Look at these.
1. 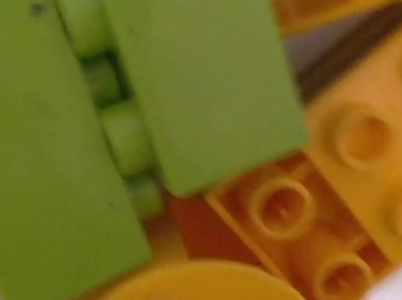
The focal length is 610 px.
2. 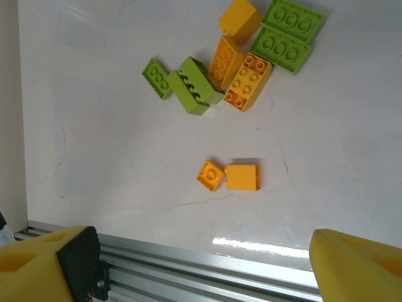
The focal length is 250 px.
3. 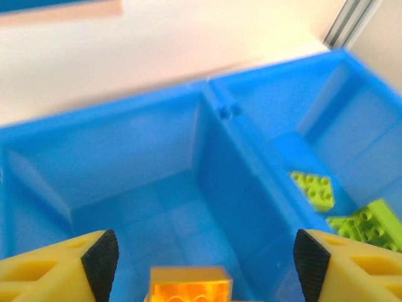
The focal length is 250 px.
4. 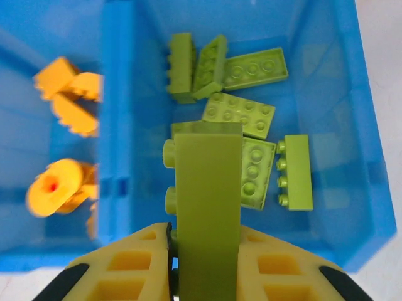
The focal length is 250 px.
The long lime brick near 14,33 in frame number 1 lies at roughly 7.0 cm from the camera.
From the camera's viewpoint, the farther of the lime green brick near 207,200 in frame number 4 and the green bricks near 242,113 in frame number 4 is the green bricks.
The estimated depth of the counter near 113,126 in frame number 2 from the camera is 45.1 cm.
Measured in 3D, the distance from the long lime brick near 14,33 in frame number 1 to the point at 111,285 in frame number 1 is 3.4 cm.
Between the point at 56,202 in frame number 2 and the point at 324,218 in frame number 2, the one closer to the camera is the point at 324,218 in frame number 2.
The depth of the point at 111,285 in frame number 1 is 8.0 cm.
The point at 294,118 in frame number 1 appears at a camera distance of 7.7 cm.
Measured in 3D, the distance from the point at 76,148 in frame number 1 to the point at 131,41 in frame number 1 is 1.4 cm.
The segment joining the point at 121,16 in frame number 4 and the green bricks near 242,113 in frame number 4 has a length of 12.8 cm.
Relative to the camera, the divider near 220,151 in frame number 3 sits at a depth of 18.7 cm.
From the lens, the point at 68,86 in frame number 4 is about 26.1 cm away.
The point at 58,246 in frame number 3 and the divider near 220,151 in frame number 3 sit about 12.9 cm from each other.
